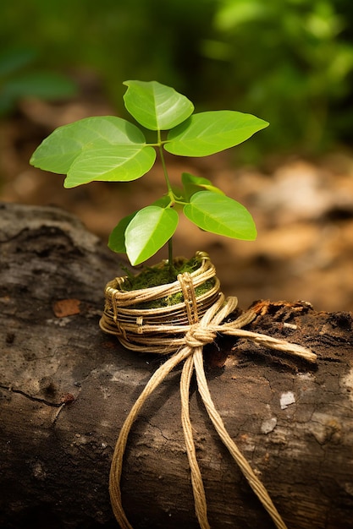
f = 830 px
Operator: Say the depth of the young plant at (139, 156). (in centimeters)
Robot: 43.4 cm
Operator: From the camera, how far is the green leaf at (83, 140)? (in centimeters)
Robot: 45.2 cm
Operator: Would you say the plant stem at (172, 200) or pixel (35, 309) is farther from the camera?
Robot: Pixel (35, 309)
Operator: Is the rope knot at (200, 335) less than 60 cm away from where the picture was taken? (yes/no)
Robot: Yes
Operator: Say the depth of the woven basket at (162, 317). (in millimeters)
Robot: 442 mm
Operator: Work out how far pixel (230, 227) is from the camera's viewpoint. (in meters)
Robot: 0.418 m
